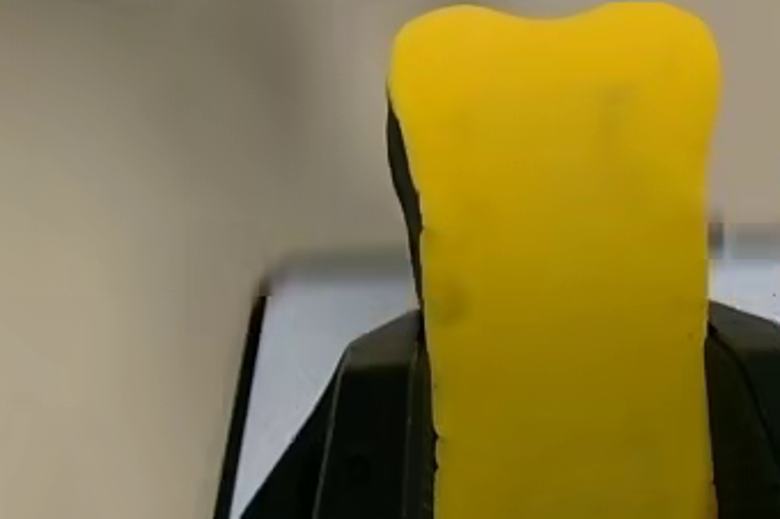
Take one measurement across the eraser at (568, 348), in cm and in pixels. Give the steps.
True span ≈ 2.5 cm
Opposite edges: (426, 350), (704, 347)
Apparent span = √((704 − 426)² + (350 − 347)²) = 278 px
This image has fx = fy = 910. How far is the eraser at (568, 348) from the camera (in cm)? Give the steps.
Distance = focal length × true span ÷ apparent span = 910 × 2.5 ÷ 278 = 8.2 cm
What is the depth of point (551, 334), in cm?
8.1
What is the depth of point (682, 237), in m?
0.08
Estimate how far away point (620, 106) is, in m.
0.09
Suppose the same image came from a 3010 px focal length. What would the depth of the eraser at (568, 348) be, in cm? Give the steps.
Distance = focal length × true span ÷ apparent span = 3010 × 2.5 ÷ 278 = 27.1 cm
